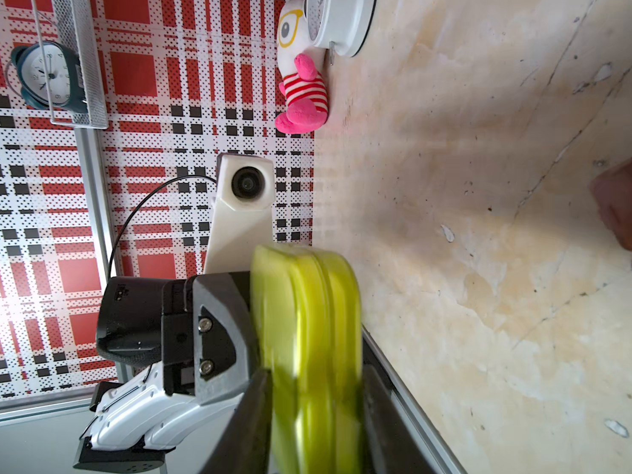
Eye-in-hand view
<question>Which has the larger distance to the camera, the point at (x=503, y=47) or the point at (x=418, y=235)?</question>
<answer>point at (x=418, y=235)</answer>
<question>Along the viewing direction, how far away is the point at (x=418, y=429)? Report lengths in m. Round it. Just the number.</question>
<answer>0.27</answer>
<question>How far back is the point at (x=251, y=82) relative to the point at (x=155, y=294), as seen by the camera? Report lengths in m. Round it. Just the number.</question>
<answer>0.34</answer>
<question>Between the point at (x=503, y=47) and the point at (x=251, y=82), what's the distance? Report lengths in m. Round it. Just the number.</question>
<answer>0.51</answer>
